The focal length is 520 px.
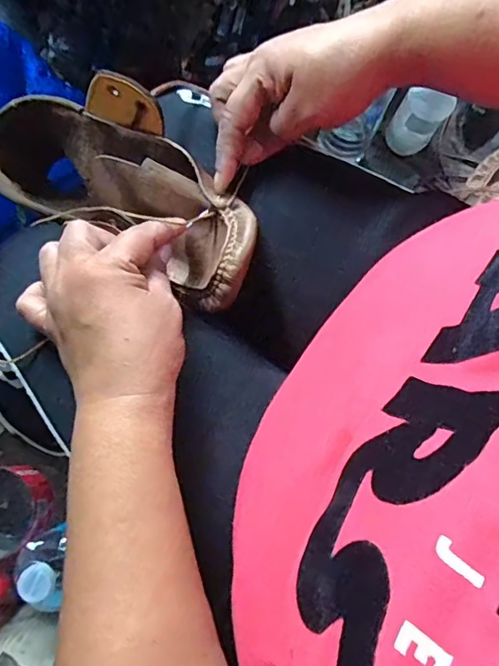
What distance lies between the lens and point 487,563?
0.133 metres

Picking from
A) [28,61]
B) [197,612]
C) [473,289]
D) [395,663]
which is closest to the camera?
[395,663]

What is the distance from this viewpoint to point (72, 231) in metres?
0.299

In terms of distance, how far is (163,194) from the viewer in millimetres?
348

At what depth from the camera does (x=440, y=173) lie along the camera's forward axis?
829 millimetres

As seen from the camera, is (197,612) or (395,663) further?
(197,612)

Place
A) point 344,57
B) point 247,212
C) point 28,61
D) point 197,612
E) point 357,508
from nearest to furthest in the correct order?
point 357,508, point 197,612, point 344,57, point 247,212, point 28,61

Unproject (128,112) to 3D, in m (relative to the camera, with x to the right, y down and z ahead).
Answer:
(-0.077, -0.141, 0.331)

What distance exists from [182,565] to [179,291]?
0.182 metres

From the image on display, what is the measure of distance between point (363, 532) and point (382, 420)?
4.9 centimetres

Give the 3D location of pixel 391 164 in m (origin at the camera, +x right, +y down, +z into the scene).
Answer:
(0.227, -0.269, 0.836)

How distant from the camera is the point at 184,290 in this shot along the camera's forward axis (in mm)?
364

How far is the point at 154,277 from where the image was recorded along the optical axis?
1.004ft

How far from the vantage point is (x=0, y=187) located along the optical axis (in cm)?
39.6

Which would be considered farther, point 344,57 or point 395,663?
point 344,57

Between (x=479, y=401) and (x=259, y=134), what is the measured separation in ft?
0.754

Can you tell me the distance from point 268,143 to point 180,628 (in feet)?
0.914

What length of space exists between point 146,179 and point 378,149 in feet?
1.912

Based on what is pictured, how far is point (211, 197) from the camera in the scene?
0.340 metres

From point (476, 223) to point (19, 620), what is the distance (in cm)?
57.5

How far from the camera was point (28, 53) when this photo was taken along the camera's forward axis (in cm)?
67.1

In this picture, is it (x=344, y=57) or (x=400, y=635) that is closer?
(x=400, y=635)

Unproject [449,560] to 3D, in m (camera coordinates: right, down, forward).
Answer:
(0.051, 0.058, 0.136)
